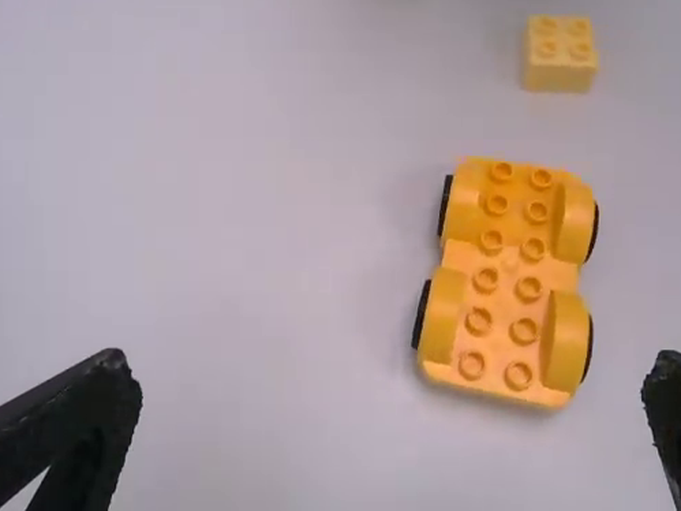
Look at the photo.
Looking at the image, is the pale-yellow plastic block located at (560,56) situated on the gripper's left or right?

Right.

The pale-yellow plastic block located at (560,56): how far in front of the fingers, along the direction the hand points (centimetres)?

Around 18.9 cm.

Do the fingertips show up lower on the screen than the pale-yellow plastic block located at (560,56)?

Yes.

